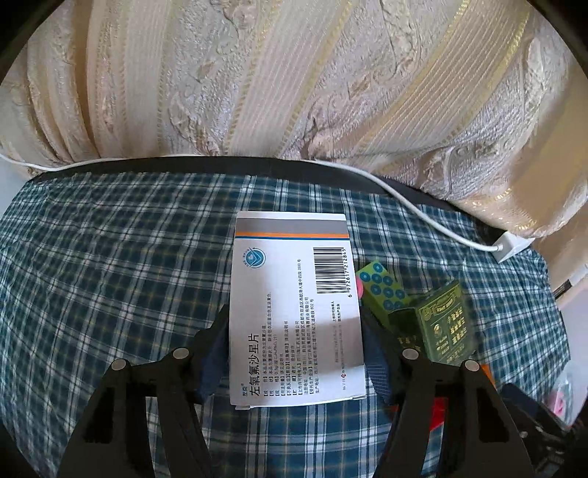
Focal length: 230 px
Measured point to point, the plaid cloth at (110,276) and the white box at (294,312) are 17.3 centimetres apart.
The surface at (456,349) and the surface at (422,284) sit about 8.5 centimetres from each other.
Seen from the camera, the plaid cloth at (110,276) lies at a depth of 15.3 centimetres.
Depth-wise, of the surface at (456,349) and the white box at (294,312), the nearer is the white box at (294,312).
